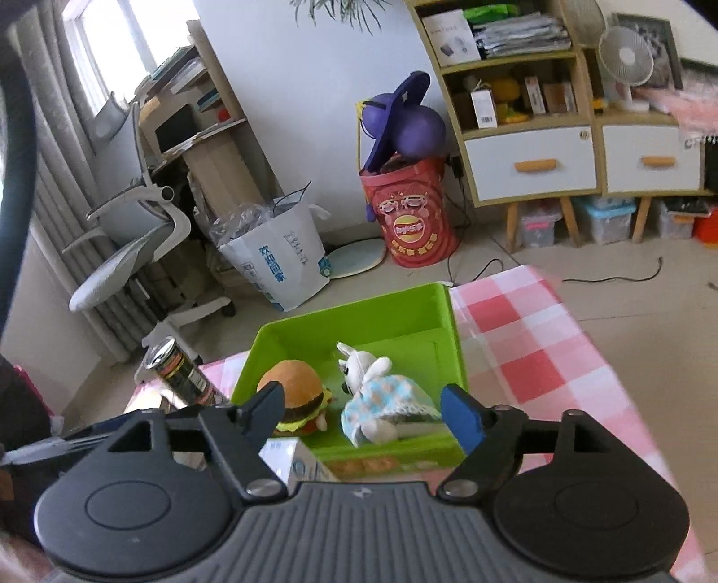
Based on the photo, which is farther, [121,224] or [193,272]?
[193,272]

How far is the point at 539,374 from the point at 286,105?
121.5 cm

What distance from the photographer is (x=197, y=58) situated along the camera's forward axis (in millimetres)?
948

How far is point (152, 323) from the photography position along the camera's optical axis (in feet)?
4.912

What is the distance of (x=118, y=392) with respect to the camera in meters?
1.203

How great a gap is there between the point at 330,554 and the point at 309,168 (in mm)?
1347

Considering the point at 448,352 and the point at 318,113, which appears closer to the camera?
the point at 448,352

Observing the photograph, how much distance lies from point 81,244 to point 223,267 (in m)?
0.753

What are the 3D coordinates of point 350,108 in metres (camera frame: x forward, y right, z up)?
(1.012, -0.039, 0.706)

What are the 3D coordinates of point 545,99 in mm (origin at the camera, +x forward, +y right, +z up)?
(692, 514, 594)

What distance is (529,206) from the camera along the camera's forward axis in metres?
0.875

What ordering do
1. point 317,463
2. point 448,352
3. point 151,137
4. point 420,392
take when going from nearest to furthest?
point 317,463
point 420,392
point 448,352
point 151,137

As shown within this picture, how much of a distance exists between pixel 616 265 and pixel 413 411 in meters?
0.868

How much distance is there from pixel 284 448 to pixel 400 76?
3.602 ft

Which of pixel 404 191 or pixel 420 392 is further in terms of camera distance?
pixel 404 191

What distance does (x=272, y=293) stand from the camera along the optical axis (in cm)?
116.7

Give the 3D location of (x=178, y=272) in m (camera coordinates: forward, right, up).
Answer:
(1.577, -0.966, 0.206)

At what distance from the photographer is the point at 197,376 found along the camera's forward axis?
1.261ft

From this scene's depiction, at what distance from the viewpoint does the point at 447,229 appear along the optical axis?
104.1cm

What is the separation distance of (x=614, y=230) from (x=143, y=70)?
219.5 centimetres

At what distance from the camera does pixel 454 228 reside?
113.5 cm

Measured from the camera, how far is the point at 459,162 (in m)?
0.969

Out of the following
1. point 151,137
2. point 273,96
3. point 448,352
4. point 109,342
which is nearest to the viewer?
point 448,352
